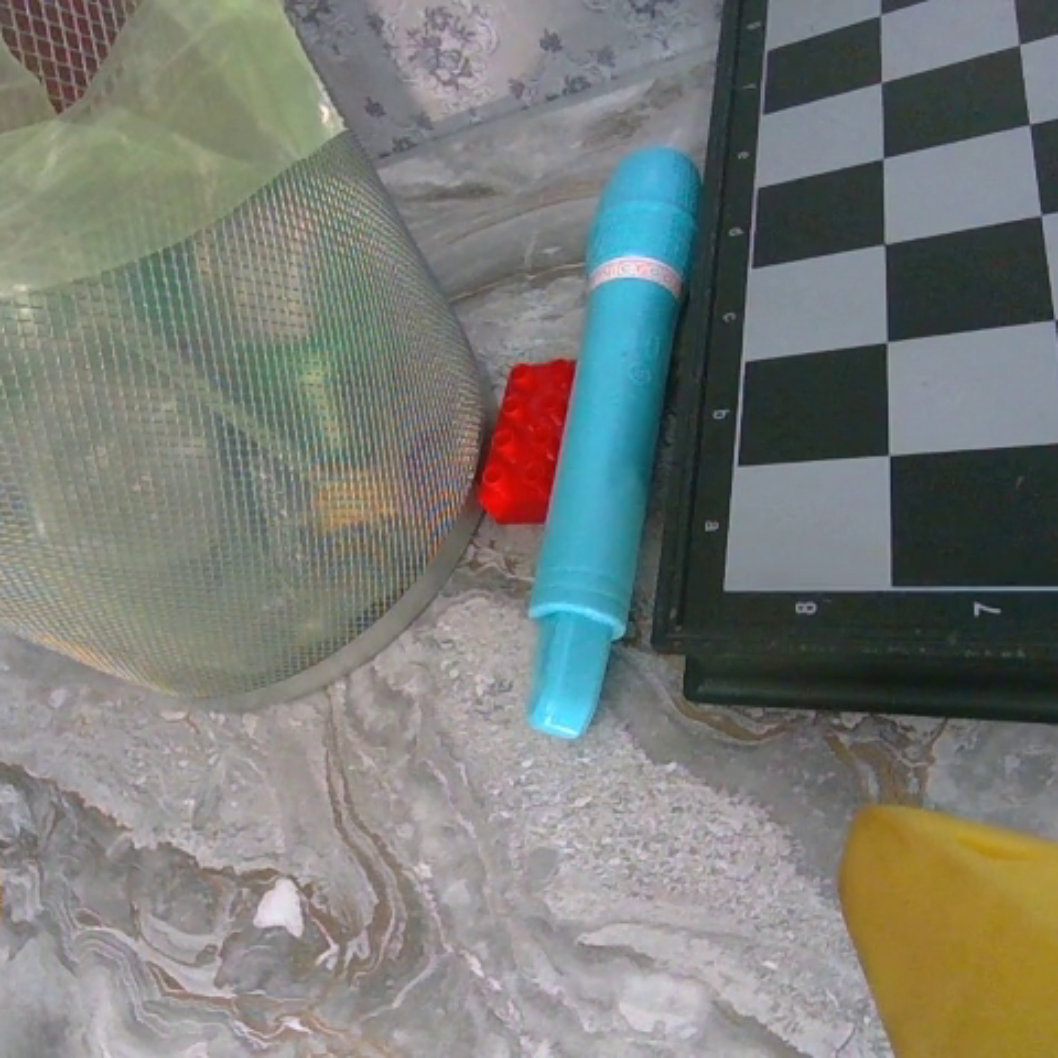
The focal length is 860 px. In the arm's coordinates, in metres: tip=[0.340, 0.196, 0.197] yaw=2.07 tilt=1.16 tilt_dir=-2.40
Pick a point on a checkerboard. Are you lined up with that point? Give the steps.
Checkerboard: at (937, 331)
Going straight down, the gripper lands at: (763, 1035)
Gap right in the picture ≈ 0.100 m
Gap up in the picture ≈ 0.162 m
Picture right, in the arm's axes = (cos(yaw), sin(yaw)) = (cos(2.07), sin(2.07)) = (-0.479, 0.878)
Picture up, in the arm's axes = (-sin(yaw), cos(yaw)) = (-0.878, -0.479)
Move = gap right * picture right + gap up * picture up = 0.100 * (-0.479, 0.878) + 0.162 * (-0.878, -0.479) = (-0.190, 0.010) m
New position = tip + move = (0.340, 0.196) + (-0.190, 0.010) = (0.150, 0.206) m
Length of the move = sqrt((-0.190)^2 + 0.010^2) = 0.190 m
Lined up (within 0.02 m)? 0.190 >= 0.02, so no
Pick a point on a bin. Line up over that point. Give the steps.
Bin: at (100, 397)
Going straight down, the gripper lands at: (763, 1035)
Gap right in the picture ≈ -0.094 m
Gap up in the picture ≈ 0.130 m
Picture right, in the arm's axes = (cos(yaw), sin(yaw)) = (cos(2.07), sin(2.07)) = (-0.479, 0.878)
Picture up, in the arm's axes = (-sin(yaw), cos(yaw)) = (-0.878, -0.479)
Move = gap right * picture right + gap up * picture up = -0.094 * (-0.479, 0.878) + 0.130 * (-0.878, -0.479) = (-0.069, -0.145) m
New position = tip + move = (0.340, 0.196) + (-0.069, -0.145) = (0.271, 0.051) m
Length of the move = sqrt((-0.069)^2 + (-0.145)^2) = 0.161 m
Lined up to begin with (within 0.02 m)? 0.161 >= 0.02, so no
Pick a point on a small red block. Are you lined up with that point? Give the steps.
Small red block: at (525, 441)
Going straight down, the gripper lands at: (763, 1035)
Gap right in the picture ≈ -0.032 m
Gap up in the picture ≈ 0.196 m
Picture right, in the arm's axes = (cos(yaw), sin(yaw)) = (cos(2.07), sin(2.07)) = (-0.479, 0.878)
Picture up, in the arm's axes = (-sin(yaw), cos(yaw)) = (-0.878, -0.479)
Move = gap right * picture right + gap up * picture up = -0.032 * (-0.479, 0.878) + 0.196 * (-0.878, -0.479) = (-0.157, -0.122) m
New position = tip + move = (0.340, 0.196) + (-0.157, -0.122) = (0.183, 0.074) m
Length of the move = sqrt((-0.157)^2 + (-0.122)^2) = 0.199 m
Lined up (within 0.02 m)? 0.199 >= 0.02, so no
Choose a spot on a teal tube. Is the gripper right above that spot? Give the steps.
Teal tube: at (607, 419)
Going straight down, the gripper lands at: (763, 1035)
Gap right in the picture ≈ 0.001 m
Gap up in the picture ≈ 0.180 m
Picture right, in the arm's axes = (cos(yaw), sin(yaw)) = (cos(2.07), sin(2.07)) = (-0.479, 0.878)
Picture up, in the arm's axes = (-sin(yaw), cos(yaw)) = (-0.878, -0.479)
Move = gap right * picture right + gap up * picture up = 0.001 * (-0.479, 0.878) + 0.180 * (-0.878, -0.479) = (-0.159, -0.085) m
New position = tip + move = (0.340, 0.196) + (-0.159, -0.085) = (0.181, 0.111) m
Length of the move = sqrt((-0.159)^2 + (-0.085)^2) = 0.180 m
Lined up (within 0.02 m)? 0.180 >= 0.02, so no
